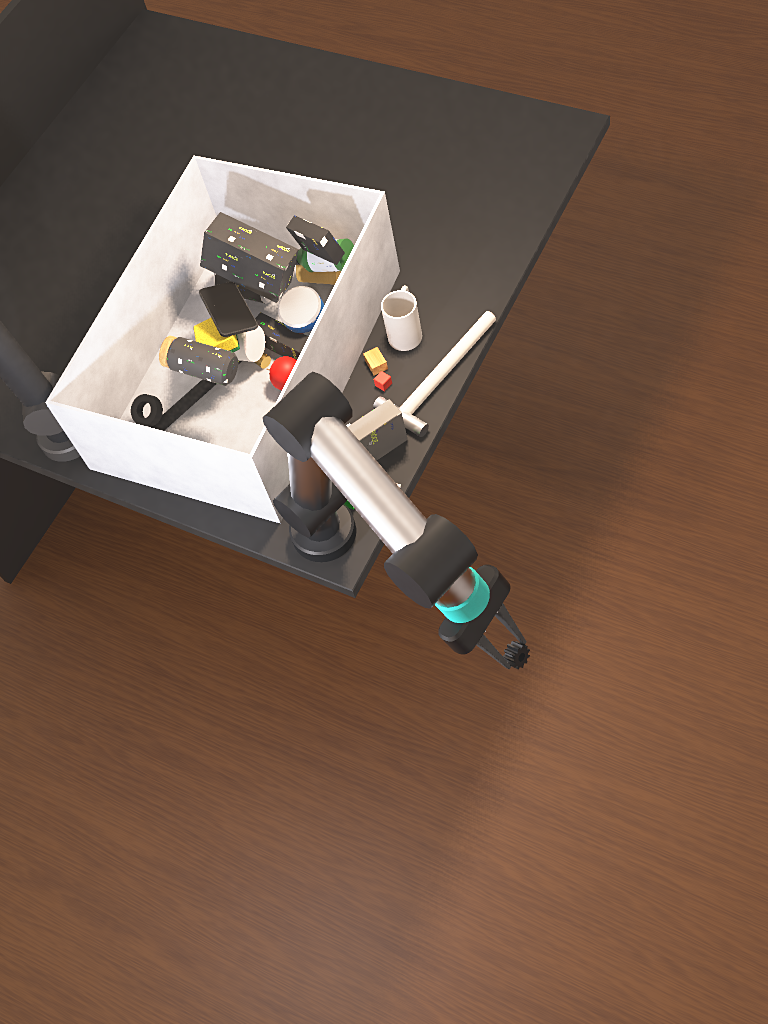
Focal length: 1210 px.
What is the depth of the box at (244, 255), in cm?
219.3
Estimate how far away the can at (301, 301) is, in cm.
231.5
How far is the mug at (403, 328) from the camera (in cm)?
231.7
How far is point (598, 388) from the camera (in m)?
3.27
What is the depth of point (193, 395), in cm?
230.0
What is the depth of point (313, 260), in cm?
230.6
